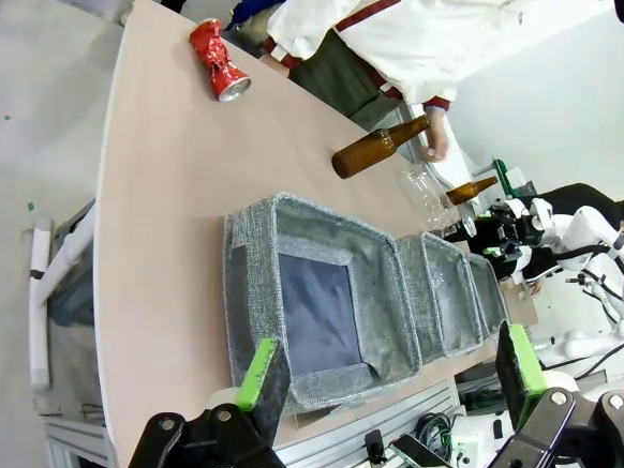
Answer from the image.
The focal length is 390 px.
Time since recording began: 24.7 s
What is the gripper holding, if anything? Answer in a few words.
Nothing, it's empty
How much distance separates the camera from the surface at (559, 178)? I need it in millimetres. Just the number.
2370
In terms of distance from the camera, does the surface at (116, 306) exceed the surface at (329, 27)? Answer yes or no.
No
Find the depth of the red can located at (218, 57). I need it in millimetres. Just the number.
494
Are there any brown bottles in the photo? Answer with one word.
Yes
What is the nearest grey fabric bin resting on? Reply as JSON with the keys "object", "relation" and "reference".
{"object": "grey fabric bin", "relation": "on", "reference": "table"}
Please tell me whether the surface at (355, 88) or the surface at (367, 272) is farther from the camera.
surface at (355, 88)
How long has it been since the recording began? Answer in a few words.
24.7 seconds
